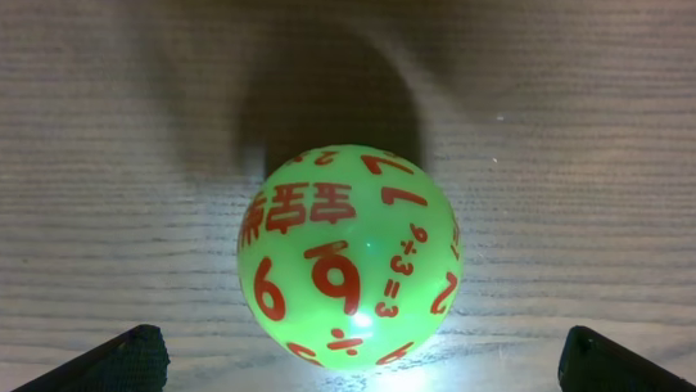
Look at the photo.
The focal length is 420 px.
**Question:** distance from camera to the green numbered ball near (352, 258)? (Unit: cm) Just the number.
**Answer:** 9.7

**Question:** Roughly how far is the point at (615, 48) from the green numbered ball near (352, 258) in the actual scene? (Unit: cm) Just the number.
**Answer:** 12.7

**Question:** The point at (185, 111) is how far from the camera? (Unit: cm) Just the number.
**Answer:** 14.6

